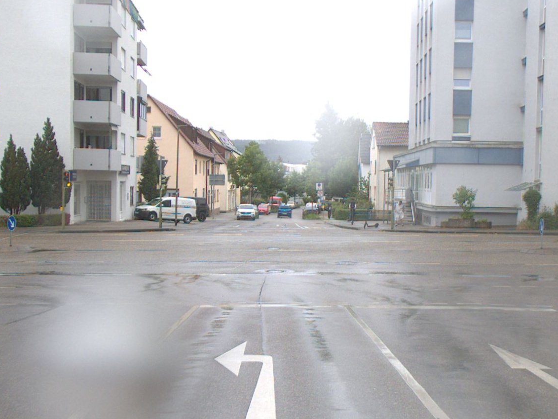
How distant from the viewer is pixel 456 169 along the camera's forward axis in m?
49.6

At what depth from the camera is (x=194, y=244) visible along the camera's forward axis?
1375 inches

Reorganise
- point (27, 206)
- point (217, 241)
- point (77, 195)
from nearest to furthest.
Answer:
point (217, 241)
point (27, 206)
point (77, 195)

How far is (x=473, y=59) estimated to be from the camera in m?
49.3

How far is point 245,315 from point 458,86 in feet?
128

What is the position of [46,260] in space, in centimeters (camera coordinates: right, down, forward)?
(-828, 172, 2861)

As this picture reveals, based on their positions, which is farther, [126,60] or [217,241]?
[126,60]

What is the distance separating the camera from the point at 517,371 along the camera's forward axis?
8529 millimetres

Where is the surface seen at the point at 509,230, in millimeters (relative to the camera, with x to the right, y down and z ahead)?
(12125, 1063, 41618)

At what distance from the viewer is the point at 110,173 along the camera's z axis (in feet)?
172

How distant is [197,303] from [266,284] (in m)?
4.89

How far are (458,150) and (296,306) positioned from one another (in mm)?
36371

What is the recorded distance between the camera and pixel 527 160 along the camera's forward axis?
157 feet

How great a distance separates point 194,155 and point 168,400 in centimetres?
7296

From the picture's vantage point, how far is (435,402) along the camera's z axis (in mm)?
6967

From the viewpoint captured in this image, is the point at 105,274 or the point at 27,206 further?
the point at 27,206

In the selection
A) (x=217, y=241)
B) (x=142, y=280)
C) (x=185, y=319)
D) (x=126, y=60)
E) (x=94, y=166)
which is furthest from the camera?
(x=126, y=60)

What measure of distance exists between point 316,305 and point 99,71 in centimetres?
3609

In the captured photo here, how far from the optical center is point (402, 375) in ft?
26.8

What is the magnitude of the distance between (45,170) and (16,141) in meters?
3.13

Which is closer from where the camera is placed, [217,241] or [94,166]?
[217,241]

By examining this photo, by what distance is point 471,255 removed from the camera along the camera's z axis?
2984 cm

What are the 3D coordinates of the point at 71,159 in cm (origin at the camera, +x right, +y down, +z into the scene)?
(-1236, -281, 4803)
